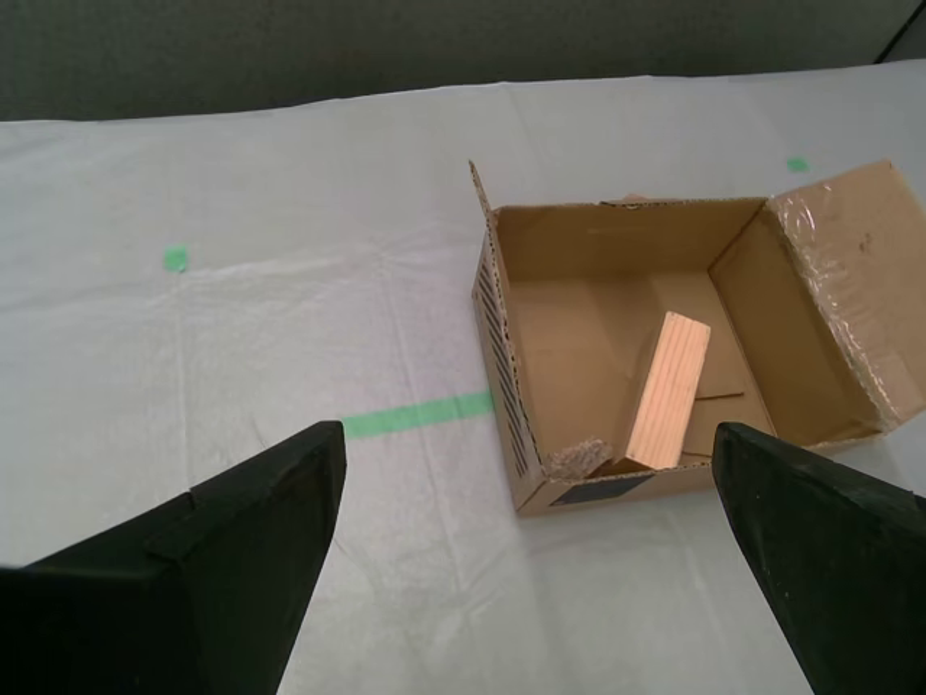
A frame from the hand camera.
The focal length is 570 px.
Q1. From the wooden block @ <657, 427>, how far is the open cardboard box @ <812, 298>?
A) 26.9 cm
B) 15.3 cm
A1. B

